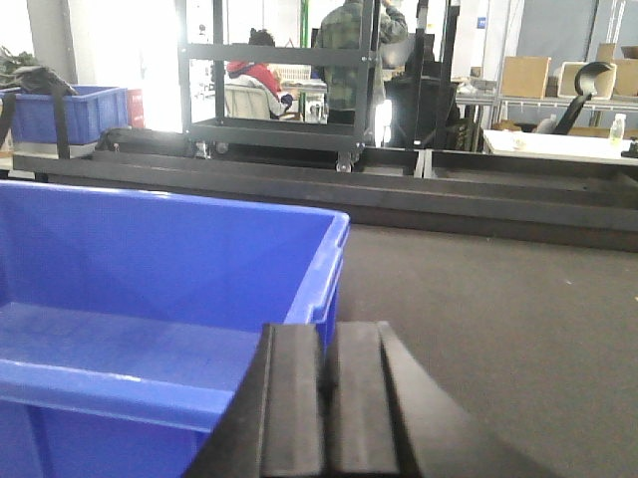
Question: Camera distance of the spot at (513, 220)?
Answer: 96.9 cm

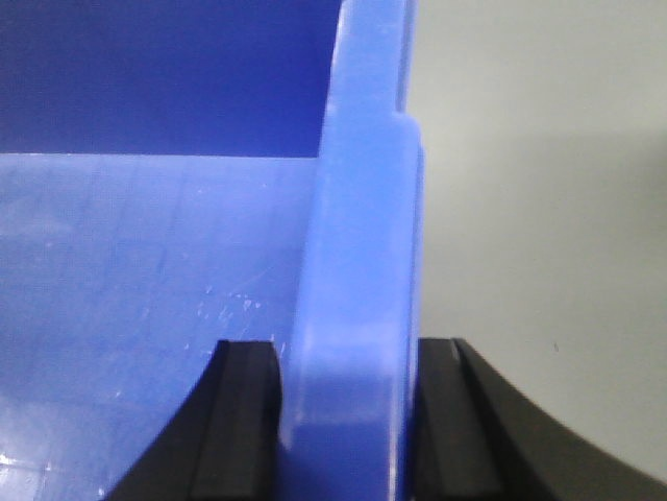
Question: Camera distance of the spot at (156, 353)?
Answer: 27.6 cm

